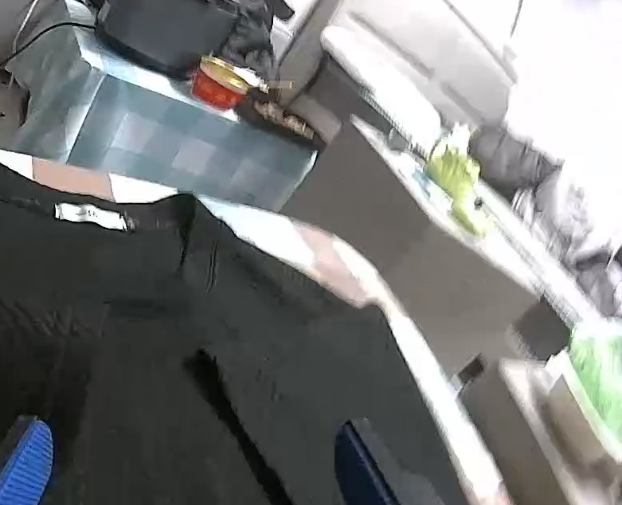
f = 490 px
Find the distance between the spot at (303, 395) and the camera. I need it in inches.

12 inches

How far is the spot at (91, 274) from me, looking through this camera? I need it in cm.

27 centimeters

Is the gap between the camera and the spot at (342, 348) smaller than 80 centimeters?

yep

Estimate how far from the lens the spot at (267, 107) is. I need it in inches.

50 inches

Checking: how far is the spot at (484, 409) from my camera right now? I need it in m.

0.51 meters

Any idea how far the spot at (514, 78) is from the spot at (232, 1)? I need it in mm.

3700 millimeters

